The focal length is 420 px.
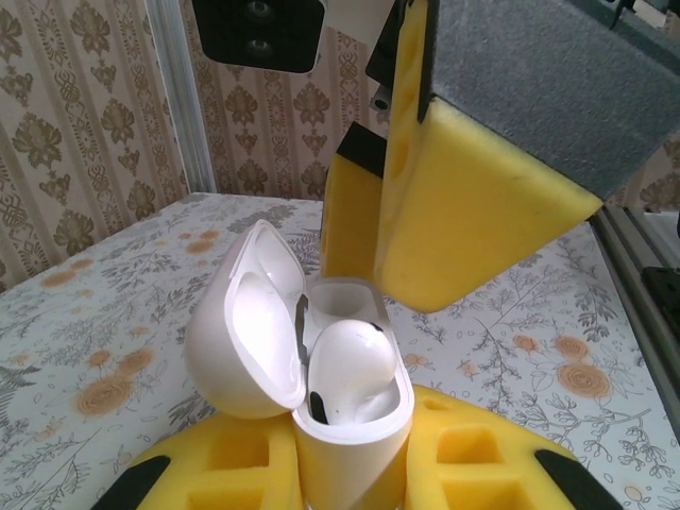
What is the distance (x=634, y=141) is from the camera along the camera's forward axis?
0.228ft

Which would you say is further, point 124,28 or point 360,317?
point 124,28

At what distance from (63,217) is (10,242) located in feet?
0.265

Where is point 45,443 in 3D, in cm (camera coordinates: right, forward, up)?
(-22.5, 30.9, -14.2)

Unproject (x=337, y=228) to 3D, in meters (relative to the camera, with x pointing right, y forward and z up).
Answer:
(-0.002, 0.163, 0.010)

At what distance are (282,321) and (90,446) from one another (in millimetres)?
315

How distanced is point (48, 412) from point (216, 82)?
2.039 feet

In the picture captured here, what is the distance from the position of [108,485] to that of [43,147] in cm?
48.7

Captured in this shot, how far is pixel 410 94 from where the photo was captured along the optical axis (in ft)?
0.251

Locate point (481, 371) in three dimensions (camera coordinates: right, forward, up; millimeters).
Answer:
(118, 351, -98)

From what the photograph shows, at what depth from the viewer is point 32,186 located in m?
0.553

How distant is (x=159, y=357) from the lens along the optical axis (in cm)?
39.0

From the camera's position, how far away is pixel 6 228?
52.8cm

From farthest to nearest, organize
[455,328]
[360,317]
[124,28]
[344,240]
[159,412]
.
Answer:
1. [124,28]
2. [455,328]
3. [159,412]
4. [344,240]
5. [360,317]

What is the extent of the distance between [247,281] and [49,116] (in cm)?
65.4

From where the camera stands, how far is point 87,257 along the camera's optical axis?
59.1 cm

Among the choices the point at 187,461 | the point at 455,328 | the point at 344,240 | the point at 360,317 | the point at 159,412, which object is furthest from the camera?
the point at 455,328

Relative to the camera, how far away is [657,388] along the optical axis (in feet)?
1.064

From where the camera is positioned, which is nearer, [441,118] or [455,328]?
[441,118]

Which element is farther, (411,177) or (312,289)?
(312,289)

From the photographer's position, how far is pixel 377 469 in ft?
0.210

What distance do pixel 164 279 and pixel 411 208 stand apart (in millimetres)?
511

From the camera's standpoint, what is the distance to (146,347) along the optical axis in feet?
1.325
